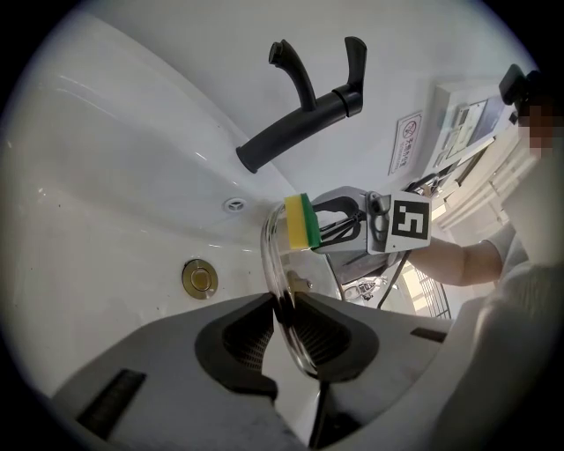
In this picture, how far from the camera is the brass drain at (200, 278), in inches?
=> ~6.8 in
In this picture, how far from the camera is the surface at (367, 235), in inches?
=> ~7.8 in
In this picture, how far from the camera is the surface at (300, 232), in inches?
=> ~6.7 in
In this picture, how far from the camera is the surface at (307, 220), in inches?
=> ~6.7 in
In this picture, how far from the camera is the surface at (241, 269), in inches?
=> ~9.8 in
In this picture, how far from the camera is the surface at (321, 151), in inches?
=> ~11.6 in
